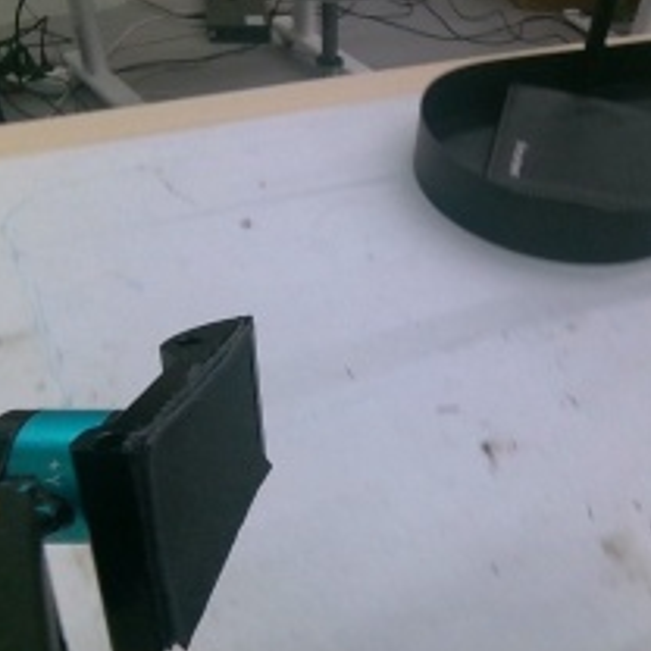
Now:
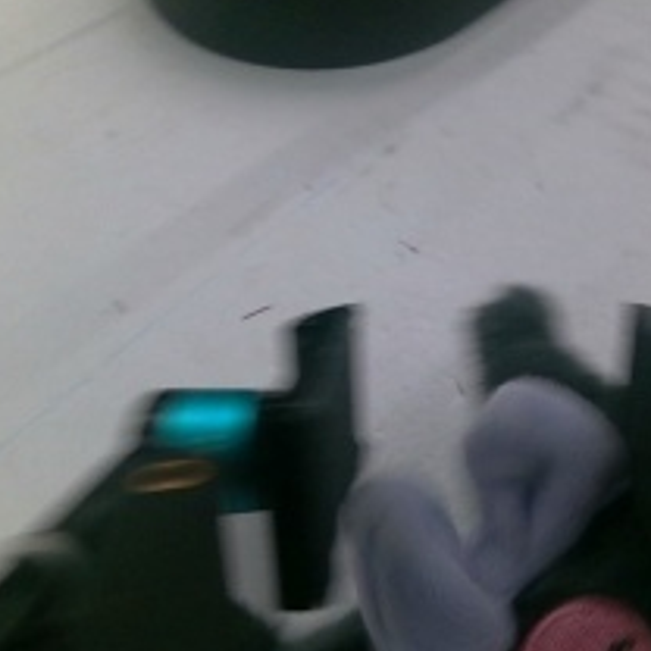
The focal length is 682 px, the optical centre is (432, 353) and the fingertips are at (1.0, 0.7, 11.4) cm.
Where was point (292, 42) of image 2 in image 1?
[515, 232]
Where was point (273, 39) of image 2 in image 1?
[501, 227]
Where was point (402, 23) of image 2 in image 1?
[604, 241]
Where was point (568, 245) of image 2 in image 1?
out of view
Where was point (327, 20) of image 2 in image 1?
[549, 224]
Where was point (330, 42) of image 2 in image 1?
[544, 240]
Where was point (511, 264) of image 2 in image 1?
[646, 437]
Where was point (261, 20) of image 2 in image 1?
[500, 211]
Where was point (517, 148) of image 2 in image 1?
out of view
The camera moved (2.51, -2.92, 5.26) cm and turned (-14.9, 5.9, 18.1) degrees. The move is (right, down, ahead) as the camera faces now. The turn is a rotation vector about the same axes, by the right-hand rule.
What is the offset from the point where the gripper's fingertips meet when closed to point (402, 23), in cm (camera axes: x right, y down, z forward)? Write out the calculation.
Match in image 1: (604, 241)
Lens distortion: small
Corrected for the turn = (604, 241) rotated by (14.9, -5.9, -18.1) degrees = (468, 11)
Shift in x = 468 - 402 = 66 px
Pixels from centre = 468 - 432 = 36 px
Depth = (focal length * move right - pixels from centre * move ahead) / shift = (682 * 2.51 - 36 * 5.26) / 66 = (1711.82 - 189.36) / 66 = 1522.46 / 66 = 23.1 cm
Right of the camera = (x - centre x) * depth / focal length = (402 - 432) * 23.1 / 682 = -1.0 cm
Down from the camera = (y - centre y) * depth / focal length = (23 - 353) * 23.1 / 682 = -11.2 cm
From the fingertips = (right, down, depth) - fingertips = (-1.0, -11.2, 23.1) - (1.0, 0.7, 11.4) = (-2.0, -11.9, 11.7) cm
If I closed now, would that point be between the fingertips? no
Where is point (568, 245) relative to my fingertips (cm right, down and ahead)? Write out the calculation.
Match in image 1: out of view, so can't triangulate
Estimated depth ≈ 19.7 cm
Right of the camera = (x - centre x) * depth / focal length = (568 - 432) * 19.7 / 682 = 3.9 cm
Down from the camera = (y - centre y) * depth / focal length = (245 - 353) * 19.7 / 682 = -3.1 cm
From the fingertips = (right, down, depth) - fingertips = (3.9, -3.1, 19.7) - (1.0, 0.7, 11.4) = (2.9, -3.8, 8.3) cm
If I closed now, would that point be between the fingertips? no
